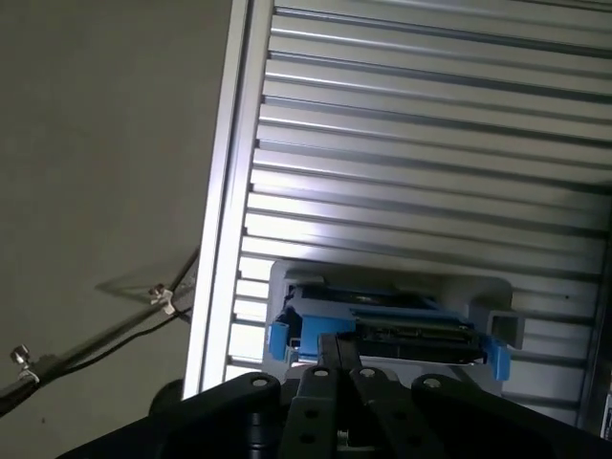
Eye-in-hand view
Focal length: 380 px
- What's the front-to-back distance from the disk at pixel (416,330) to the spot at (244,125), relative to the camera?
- 0.156 m.
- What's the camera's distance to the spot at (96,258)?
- 1.175 m.
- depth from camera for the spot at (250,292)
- 0.348 m.
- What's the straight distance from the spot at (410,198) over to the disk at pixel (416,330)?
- 0.178 m.
